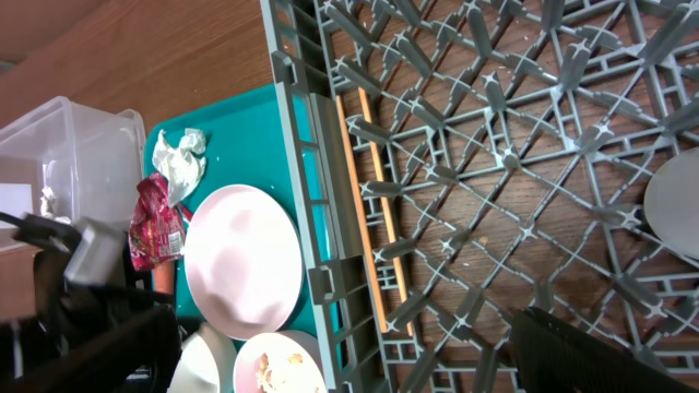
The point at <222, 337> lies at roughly 430 millimeters from the camera.
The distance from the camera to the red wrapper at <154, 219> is 498 millimeters.
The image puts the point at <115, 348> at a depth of 69 millimeters.
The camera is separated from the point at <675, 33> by 220 millimeters.
